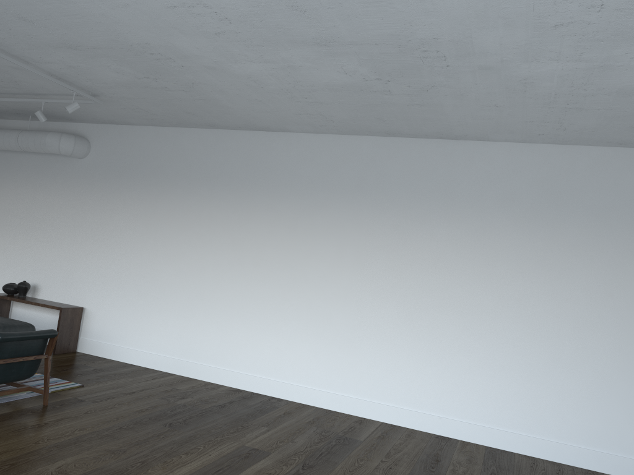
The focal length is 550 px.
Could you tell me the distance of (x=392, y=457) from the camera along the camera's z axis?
4.92 metres

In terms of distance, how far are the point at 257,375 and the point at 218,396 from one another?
2.02ft

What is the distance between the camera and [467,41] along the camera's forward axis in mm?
3679

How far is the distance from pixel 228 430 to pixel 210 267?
2503mm

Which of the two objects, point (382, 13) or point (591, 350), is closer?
point (382, 13)

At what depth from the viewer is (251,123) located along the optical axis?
6.67m

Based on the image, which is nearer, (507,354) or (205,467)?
(205,467)

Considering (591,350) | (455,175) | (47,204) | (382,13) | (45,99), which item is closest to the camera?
(382,13)

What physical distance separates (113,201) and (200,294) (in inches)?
75.8

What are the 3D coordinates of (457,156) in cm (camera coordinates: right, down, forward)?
(157, -90, 612)

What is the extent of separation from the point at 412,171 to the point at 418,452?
3.00 metres

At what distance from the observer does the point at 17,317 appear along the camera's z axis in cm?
804

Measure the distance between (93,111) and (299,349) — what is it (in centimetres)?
410

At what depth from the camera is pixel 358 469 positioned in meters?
4.50

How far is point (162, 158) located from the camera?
7.46m

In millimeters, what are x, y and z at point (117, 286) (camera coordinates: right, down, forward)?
(-2724, 672, 7492)

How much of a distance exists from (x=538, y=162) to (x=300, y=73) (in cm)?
279

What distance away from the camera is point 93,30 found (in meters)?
4.40

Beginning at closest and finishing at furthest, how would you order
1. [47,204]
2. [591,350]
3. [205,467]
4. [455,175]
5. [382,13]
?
[382,13] → [205,467] → [591,350] → [455,175] → [47,204]

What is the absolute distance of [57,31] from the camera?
14.8 ft

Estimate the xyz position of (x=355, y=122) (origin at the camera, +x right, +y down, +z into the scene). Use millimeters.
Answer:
(422, -1259, 5987)

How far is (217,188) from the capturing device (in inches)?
280
